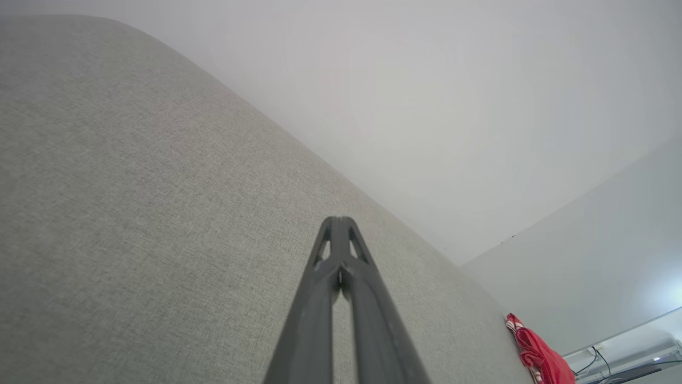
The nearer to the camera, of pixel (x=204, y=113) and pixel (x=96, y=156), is pixel (x=96, y=156).
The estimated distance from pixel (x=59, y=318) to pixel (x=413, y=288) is 31.6 cm.
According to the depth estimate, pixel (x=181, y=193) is 21.4 cm from the camera.
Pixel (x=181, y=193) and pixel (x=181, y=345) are 11.4 cm apart.
